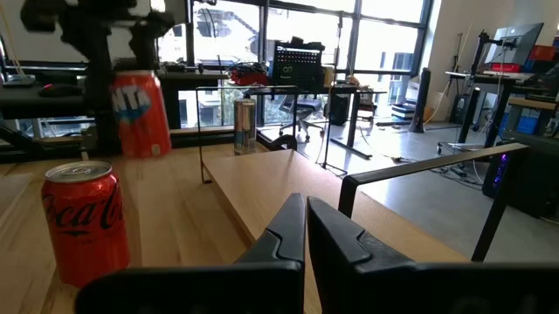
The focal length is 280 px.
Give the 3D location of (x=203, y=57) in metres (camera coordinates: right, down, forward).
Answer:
(-1.059, -1.334, 3.711)

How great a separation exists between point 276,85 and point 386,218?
2389mm

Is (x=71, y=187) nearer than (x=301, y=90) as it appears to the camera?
Yes

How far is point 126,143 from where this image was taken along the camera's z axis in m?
0.40

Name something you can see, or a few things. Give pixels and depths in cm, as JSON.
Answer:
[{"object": "can", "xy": [140, 113], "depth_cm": 38.9}]

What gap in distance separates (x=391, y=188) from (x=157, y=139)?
2.56m

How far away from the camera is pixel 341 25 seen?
4.19m

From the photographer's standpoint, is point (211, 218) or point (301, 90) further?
point (301, 90)

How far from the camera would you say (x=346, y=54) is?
4558mm

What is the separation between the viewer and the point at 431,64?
193.90 inches

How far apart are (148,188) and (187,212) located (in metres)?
0.12

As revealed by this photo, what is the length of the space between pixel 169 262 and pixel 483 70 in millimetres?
4123

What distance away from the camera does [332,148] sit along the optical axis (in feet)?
12.09

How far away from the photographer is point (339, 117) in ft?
13.26

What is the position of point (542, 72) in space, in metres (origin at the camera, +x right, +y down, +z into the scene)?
(2.738, -0.913, 2.984)

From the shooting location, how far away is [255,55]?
3944 mm

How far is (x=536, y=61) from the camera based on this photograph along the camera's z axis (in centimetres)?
296.6
